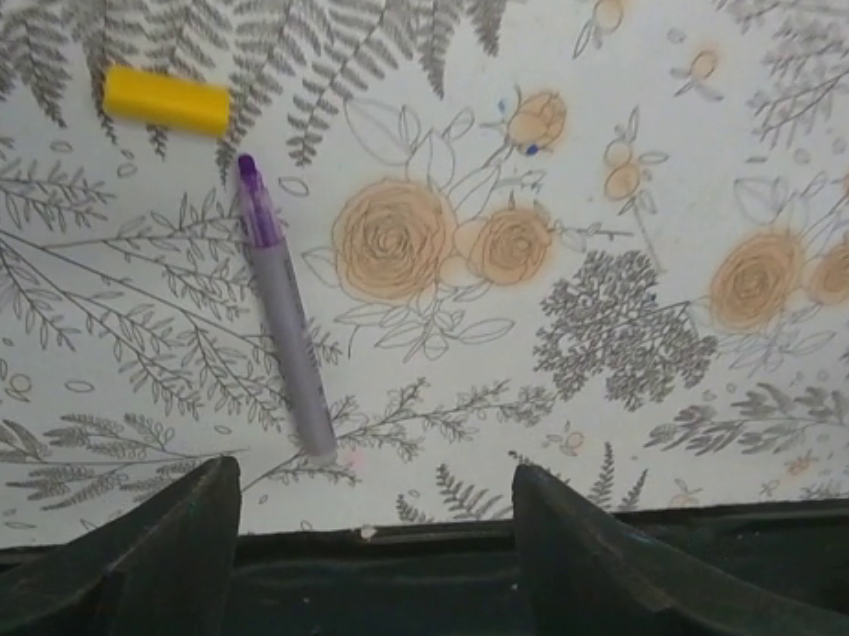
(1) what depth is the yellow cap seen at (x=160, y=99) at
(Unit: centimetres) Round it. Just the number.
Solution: 18
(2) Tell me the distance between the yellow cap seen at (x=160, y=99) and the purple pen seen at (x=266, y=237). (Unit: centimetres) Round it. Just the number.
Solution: 4
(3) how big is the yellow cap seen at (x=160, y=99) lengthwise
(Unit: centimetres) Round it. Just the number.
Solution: 3
